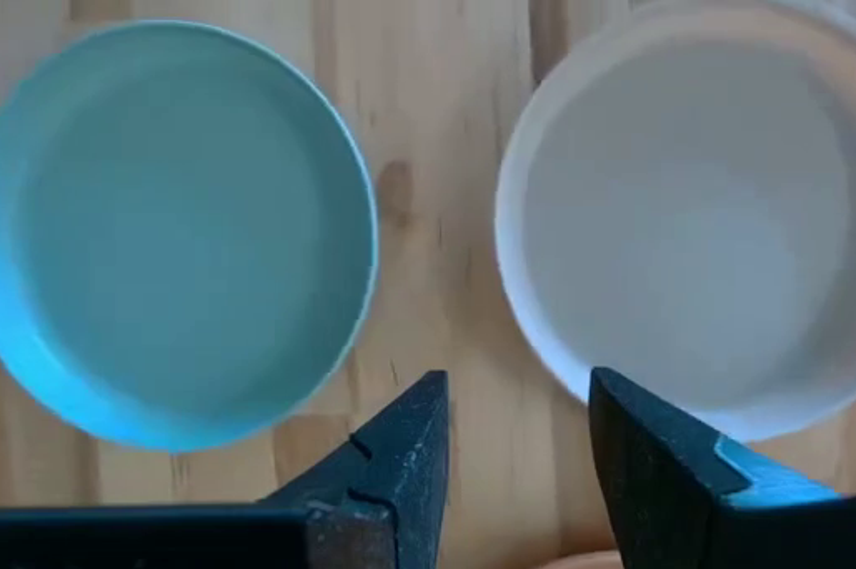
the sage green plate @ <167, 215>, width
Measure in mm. 186 mm
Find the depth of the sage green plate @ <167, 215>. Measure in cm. 25.0 cm
